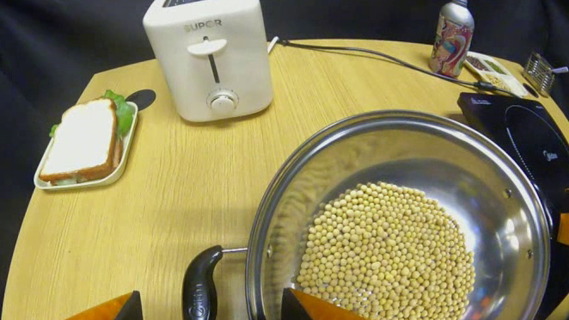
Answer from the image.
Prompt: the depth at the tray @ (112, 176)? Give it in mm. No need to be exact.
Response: about 258mm

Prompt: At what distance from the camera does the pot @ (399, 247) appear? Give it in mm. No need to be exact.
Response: about 221mm

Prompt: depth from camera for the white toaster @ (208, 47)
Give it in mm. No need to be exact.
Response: about 241mm

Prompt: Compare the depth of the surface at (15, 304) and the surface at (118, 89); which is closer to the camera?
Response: the surface at (15, 304)

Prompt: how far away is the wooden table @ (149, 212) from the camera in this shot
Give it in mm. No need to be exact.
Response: about 247mm

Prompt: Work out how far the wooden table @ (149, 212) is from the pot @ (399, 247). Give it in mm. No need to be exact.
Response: about 244mm

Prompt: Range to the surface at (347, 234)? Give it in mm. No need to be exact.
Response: about 228mm

